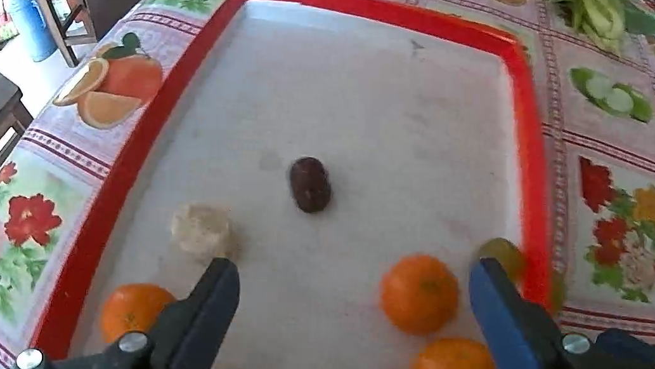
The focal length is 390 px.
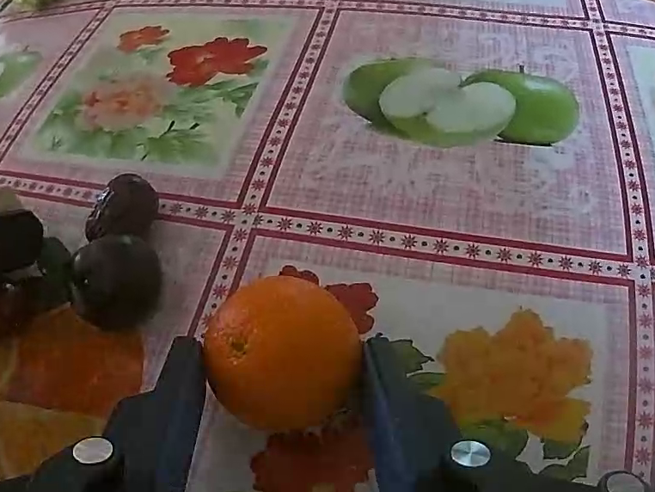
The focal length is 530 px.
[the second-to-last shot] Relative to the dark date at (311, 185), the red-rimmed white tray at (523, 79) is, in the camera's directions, 0.13 m right, 0.06 m up and 0.04 m forward.
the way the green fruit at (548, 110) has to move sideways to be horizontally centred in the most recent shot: left.
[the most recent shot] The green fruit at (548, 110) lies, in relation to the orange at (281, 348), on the right side of it in the image.
